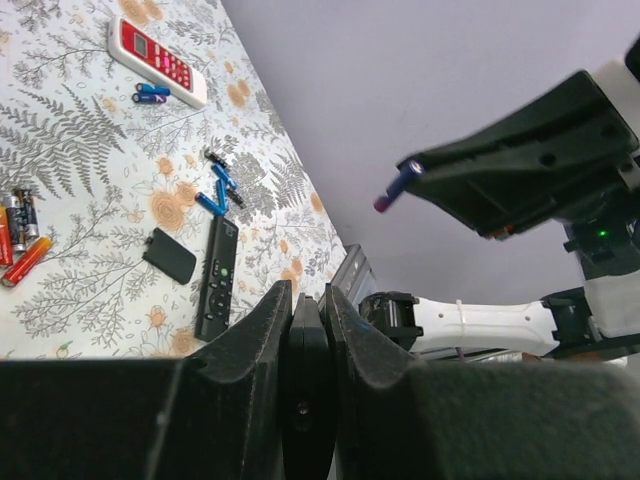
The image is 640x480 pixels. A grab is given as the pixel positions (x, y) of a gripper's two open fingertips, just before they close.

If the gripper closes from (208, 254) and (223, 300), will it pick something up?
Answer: No

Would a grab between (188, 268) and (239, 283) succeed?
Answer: Yes

